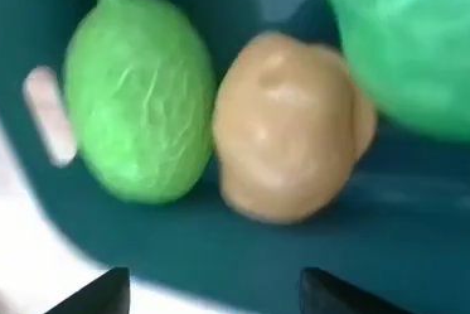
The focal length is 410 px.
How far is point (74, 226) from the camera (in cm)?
14.9
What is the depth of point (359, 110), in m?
0.099
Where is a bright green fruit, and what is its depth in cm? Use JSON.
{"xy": [140, 75], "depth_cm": 10.8}
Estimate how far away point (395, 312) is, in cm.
7.8
